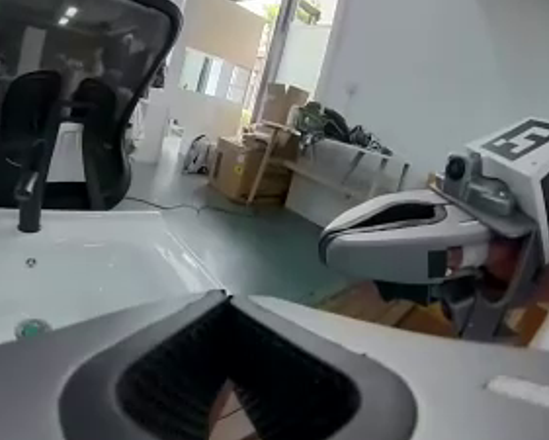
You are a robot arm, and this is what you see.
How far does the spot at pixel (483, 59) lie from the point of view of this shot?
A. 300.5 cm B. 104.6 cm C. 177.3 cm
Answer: C. 177.3 cm
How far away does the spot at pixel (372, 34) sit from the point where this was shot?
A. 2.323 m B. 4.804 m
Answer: A. 2.323 m
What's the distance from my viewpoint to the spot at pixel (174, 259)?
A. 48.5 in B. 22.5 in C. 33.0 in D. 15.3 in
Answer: B. 22.5 in
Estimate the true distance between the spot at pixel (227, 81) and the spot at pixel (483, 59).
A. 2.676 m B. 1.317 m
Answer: A. 2.676 m
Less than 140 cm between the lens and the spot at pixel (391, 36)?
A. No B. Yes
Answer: A. No
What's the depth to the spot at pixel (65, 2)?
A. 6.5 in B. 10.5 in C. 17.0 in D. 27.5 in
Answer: C. 17.0 in
